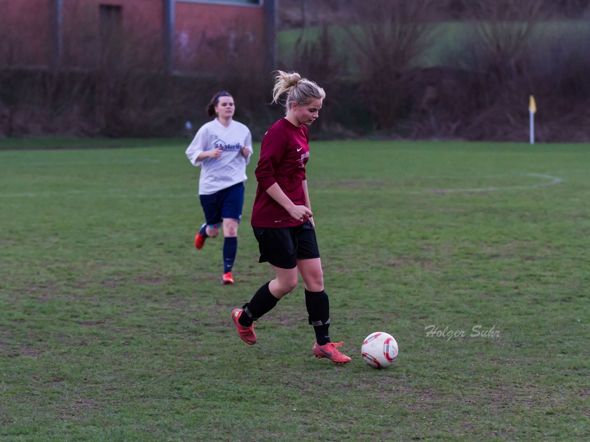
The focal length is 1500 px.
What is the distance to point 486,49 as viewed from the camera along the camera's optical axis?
7818 centimetres

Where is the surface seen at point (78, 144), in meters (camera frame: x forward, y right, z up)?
(61.73, -8.92, 3.17)

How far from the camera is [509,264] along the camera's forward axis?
52.7 ft

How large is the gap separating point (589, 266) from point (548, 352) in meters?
5.81

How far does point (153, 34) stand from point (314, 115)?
6515cm

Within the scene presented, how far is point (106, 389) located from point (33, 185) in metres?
23.3

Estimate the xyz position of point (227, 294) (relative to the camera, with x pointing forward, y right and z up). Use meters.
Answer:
(13.88, -0.62, -0.68)

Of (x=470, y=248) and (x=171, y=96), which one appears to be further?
(x=171, y=96)

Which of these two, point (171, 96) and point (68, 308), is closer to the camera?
point (68, 308)

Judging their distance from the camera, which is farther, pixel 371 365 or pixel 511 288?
pixel 511 288

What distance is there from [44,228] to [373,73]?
58591mm

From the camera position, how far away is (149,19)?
2946 inches

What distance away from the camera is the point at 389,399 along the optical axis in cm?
845

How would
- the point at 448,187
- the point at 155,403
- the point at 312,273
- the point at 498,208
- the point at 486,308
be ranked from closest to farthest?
the point at 155,403 → the point at 312,273 → the point at 486,308 → the point at 498,208 → the point at 448,187

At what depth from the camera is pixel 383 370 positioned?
951 cm

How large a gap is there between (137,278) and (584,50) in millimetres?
62735

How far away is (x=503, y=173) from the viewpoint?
36.1 metres

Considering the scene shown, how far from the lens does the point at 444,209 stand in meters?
24.3

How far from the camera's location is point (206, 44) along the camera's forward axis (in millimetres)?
77756

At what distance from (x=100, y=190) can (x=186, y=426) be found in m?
22.6

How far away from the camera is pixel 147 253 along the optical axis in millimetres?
17752

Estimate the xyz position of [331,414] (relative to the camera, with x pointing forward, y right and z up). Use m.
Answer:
(7.99, 0.20, -1.03)

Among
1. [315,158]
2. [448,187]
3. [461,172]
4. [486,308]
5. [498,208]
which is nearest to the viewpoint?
[486,308]
